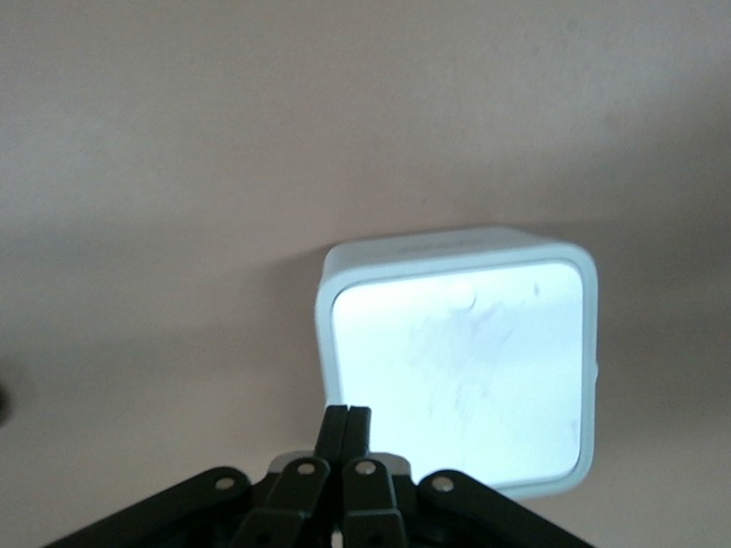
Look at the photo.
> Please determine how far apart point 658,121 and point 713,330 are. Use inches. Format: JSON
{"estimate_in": 7.2}
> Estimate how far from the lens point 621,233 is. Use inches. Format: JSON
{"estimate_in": 14.1}
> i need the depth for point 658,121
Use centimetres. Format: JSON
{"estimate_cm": 34.0}
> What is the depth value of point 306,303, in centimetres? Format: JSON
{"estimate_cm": 35.4}
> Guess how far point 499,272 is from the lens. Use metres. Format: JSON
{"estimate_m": 0.228}
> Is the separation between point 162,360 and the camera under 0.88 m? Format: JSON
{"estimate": true}
